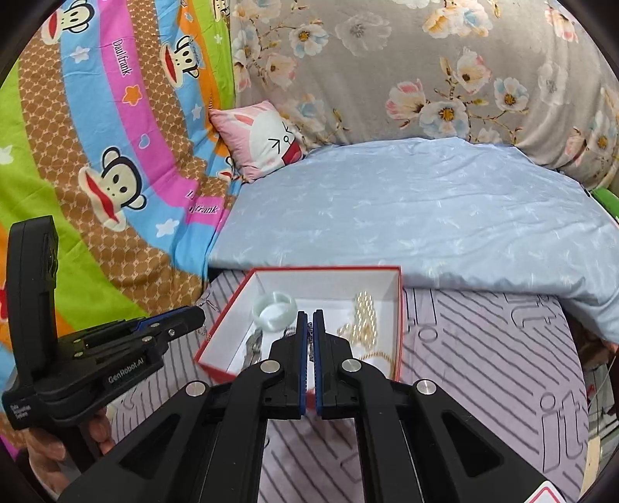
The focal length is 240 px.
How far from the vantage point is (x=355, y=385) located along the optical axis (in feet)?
0.23

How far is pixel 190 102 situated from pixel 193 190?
0.33m

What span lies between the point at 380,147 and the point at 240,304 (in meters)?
0.86

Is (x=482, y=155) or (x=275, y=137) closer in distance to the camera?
(x=482, y=155)

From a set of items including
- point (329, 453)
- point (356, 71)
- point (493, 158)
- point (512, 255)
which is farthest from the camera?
point (356, 71)

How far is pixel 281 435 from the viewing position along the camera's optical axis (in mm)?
214

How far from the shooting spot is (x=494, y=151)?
2.240 ft

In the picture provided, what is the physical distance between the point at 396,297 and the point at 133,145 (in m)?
0.70

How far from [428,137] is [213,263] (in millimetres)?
967

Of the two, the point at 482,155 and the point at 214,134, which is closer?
the point at 482,155

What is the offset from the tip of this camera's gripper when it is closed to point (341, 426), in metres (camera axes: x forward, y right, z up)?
(0.082, 0.032, -0.141)

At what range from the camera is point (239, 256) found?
1.528 feet

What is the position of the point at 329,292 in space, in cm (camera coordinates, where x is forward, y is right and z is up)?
(36.3, 2.8, -4.9)

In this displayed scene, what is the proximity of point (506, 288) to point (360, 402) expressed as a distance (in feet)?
1.16

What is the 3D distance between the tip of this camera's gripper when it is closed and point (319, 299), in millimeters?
249

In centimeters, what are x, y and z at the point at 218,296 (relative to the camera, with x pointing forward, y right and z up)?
(43.8, -17.9, -6.9)

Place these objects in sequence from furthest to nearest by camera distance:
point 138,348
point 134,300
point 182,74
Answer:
point 182,74 → point 134,300 → point 138,348

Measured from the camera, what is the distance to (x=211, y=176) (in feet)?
2.40

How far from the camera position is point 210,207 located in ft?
2.01

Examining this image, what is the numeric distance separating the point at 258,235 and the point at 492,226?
1.615 feet

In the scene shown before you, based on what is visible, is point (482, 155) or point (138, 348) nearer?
point (138, 348)

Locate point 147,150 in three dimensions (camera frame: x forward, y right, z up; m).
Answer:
(0.494, -0.446, 0.302)

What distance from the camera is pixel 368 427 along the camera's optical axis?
5.1 centimetres

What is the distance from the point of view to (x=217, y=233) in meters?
0.56

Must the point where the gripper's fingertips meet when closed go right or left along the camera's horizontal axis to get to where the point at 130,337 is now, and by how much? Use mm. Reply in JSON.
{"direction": "left", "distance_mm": 106}

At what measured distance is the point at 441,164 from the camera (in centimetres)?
68.2

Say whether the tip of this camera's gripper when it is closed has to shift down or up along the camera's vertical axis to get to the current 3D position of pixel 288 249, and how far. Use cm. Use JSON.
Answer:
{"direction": "up", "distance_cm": 5.7}
